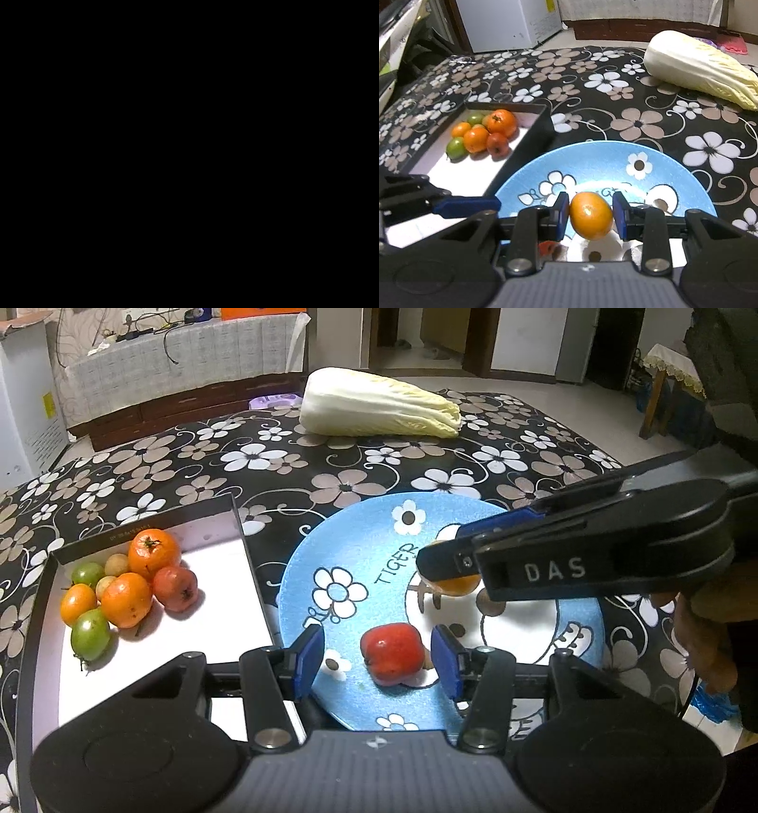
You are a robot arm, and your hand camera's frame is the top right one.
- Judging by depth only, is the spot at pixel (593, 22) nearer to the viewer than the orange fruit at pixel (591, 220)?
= No.
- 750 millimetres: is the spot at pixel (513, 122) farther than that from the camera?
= No.
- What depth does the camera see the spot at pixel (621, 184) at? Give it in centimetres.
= 23.1
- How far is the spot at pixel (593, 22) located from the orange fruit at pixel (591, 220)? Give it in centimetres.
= 185.4
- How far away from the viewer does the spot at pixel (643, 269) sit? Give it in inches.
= 2.1
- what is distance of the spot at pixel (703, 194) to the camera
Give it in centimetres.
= 17.1
